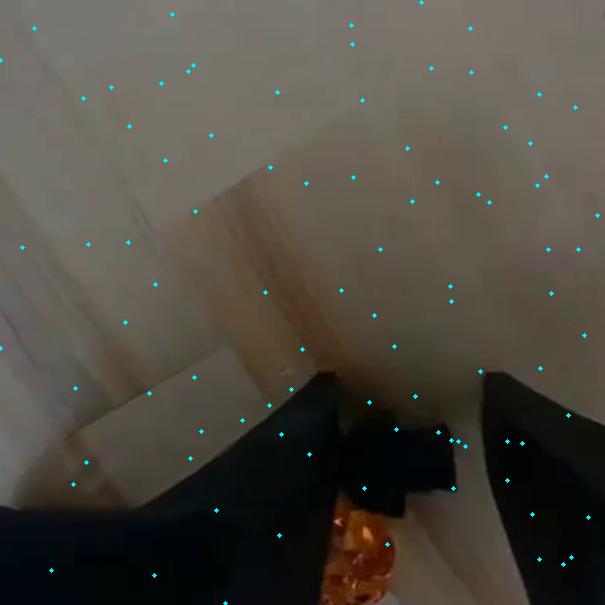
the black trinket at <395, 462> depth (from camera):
10 centimetres
